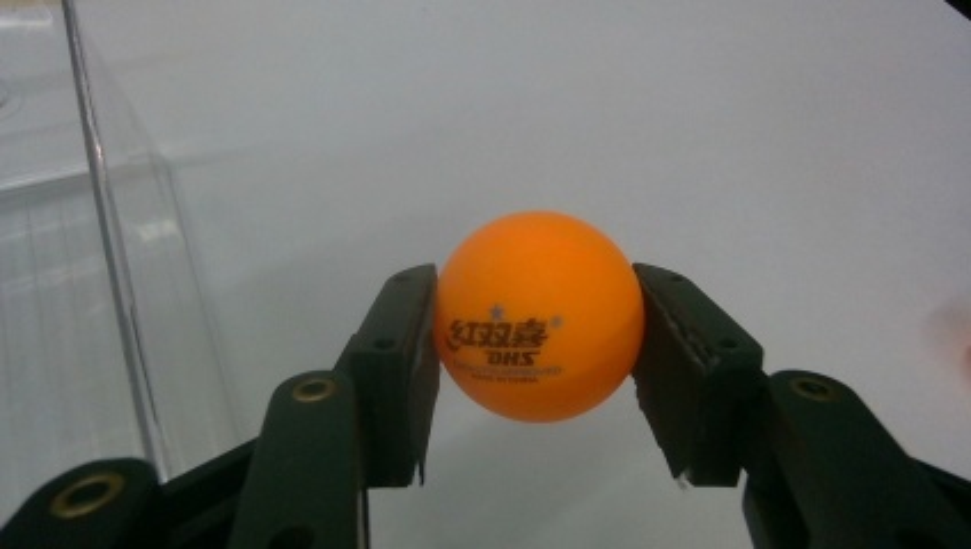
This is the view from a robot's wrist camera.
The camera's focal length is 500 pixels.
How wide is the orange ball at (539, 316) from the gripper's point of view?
~3.4 centimetres
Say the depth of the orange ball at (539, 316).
~7.0 centimetres
